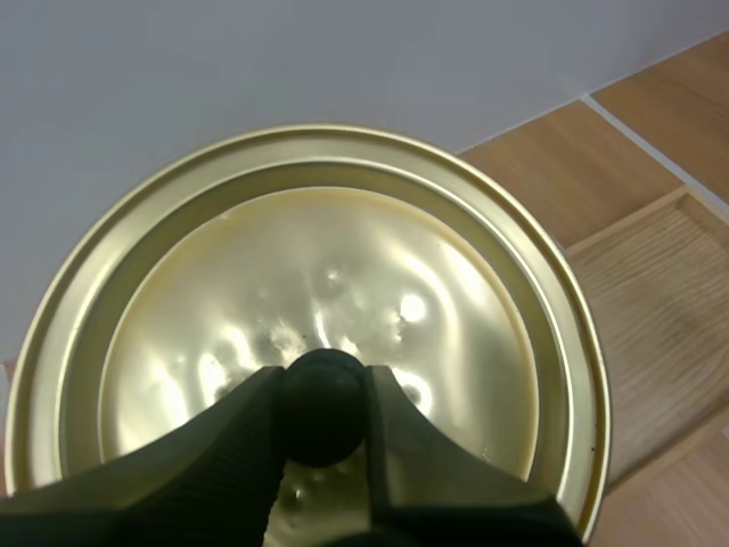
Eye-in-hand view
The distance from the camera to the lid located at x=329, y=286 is 15 centimeters.
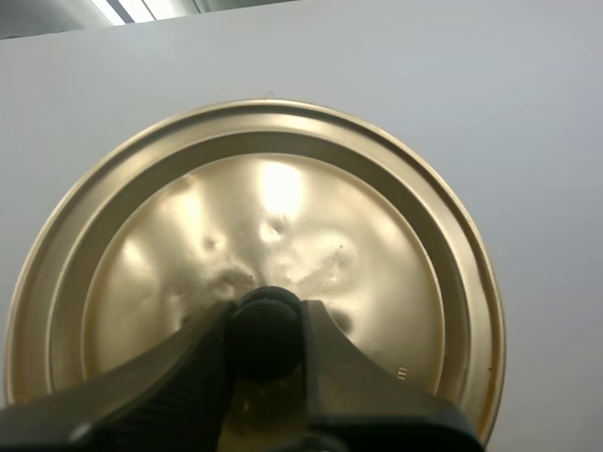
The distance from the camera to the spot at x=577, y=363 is 24 centimeters.
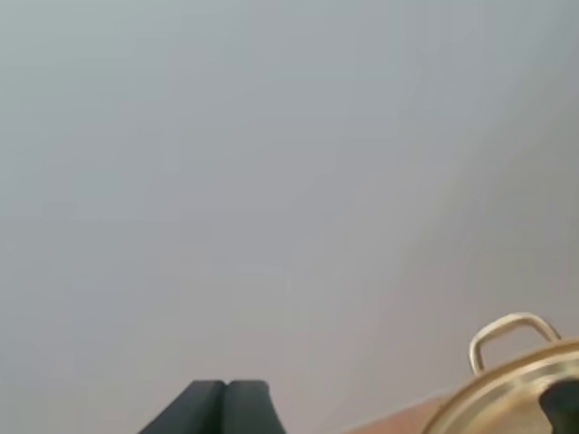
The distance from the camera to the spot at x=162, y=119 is 44 centimeters.
